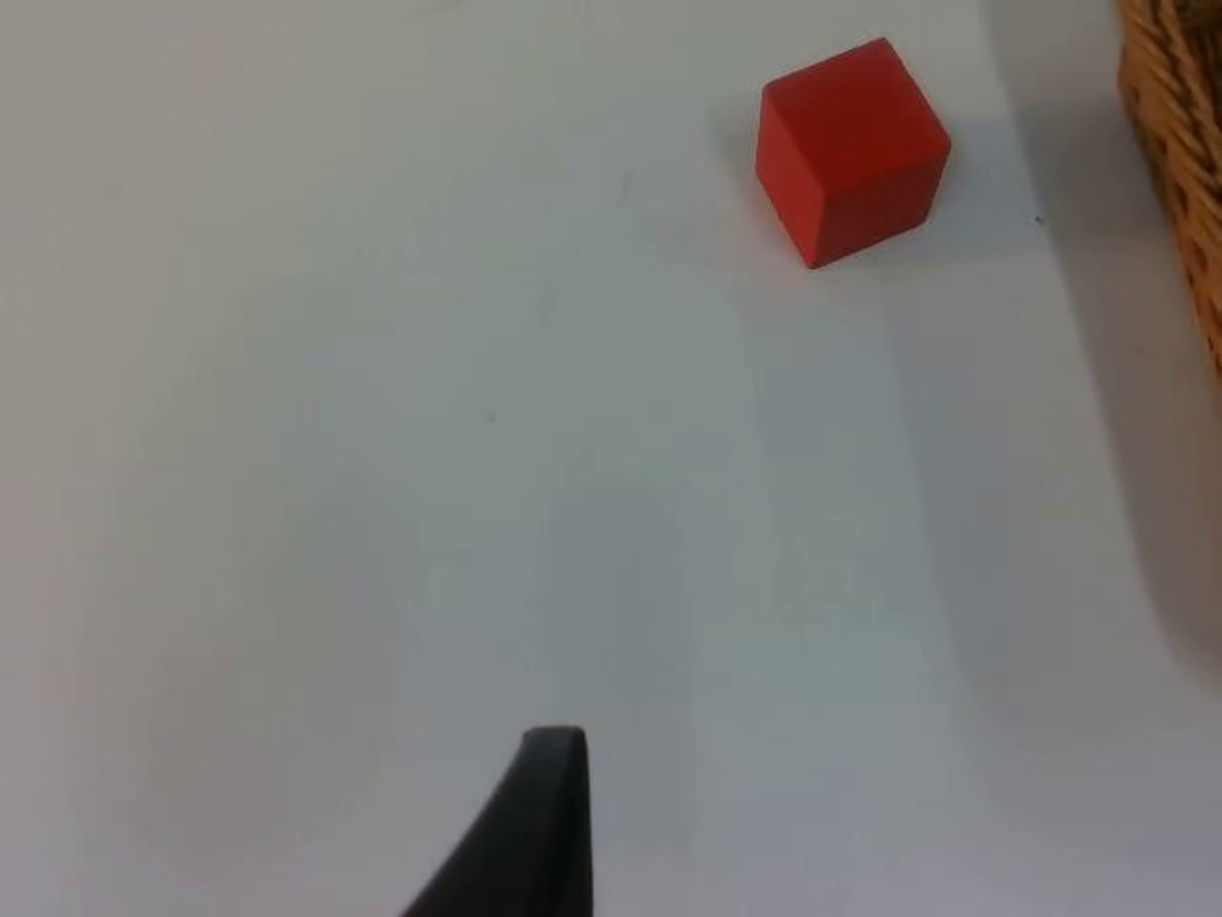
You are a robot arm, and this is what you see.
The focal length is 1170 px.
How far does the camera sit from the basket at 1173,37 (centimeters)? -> 37.7
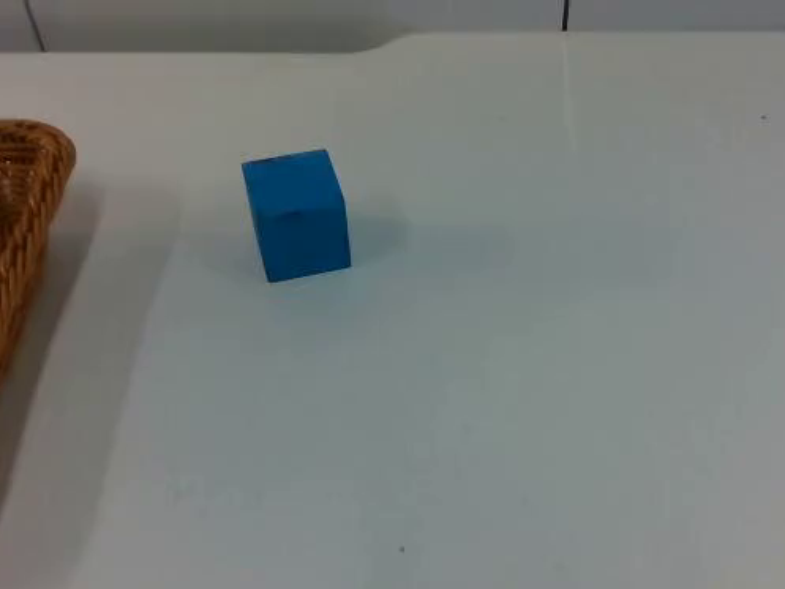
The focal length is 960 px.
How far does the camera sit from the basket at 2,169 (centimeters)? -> 55.5
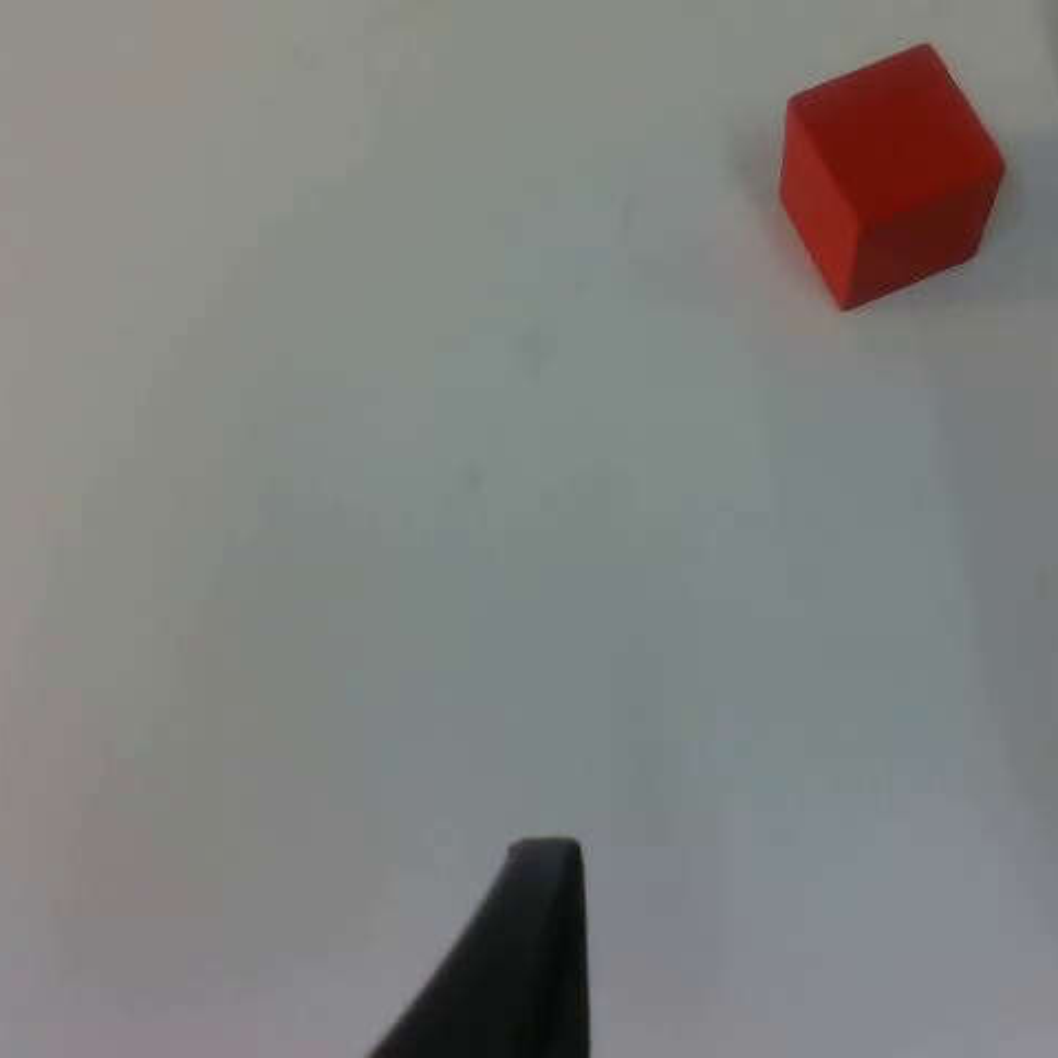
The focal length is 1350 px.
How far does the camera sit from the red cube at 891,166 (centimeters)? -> 39.2
